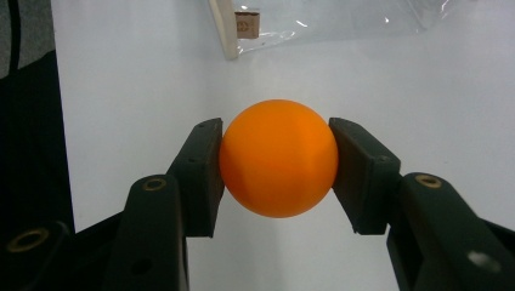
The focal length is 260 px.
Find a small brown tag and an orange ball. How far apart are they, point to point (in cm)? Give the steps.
Small brown tag: pixel (247, 18), depth ≈ 18.7 cm
Orange ball: pixel (277, 148), depth ≈ 8.9 cm
Gap across the image ≈ 9.3 cm
Depth gap = 18.7 − 8.9 = 9.8 cm
Straight-line distance = √(gap across the image² + depth gap²) = √(9.3² + 9.8²) = 13.5 cm
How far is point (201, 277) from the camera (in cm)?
22.2
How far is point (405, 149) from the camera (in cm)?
22.3
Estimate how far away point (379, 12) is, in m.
0.237
